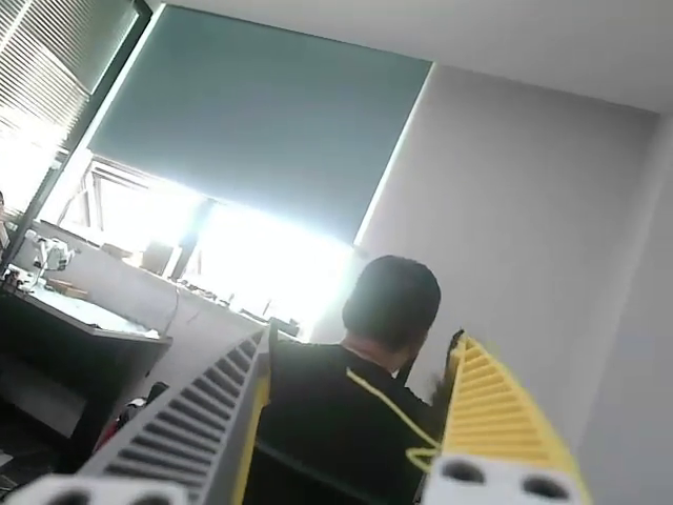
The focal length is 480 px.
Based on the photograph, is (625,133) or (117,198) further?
(117,198)

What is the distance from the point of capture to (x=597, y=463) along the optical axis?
1377 millimetres

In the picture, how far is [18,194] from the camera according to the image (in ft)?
6.385

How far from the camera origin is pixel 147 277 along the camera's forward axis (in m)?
2.107

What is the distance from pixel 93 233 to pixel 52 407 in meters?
0.771

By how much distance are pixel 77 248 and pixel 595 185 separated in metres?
2.158

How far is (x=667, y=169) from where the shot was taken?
4.890 feet

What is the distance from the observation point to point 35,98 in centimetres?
181.5

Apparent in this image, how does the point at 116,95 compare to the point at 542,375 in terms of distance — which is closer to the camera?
the point at 542,375

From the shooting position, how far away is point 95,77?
2027mm

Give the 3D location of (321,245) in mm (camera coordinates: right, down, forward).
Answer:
(-16, -4, 1945)

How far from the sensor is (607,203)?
160.6cm

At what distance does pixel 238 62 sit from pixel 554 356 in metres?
1.693

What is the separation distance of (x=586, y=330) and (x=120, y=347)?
170.2cm

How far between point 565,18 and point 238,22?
4.446 feet

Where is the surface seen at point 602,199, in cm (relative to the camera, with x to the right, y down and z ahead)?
(93.0, -15.9, 161.4)

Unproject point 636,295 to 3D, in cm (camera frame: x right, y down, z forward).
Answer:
(93.5, 14.5, 144.0)

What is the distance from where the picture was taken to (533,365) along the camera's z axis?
60.93 inches

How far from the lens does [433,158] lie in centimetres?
179.1

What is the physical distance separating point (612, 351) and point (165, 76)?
2.042 m
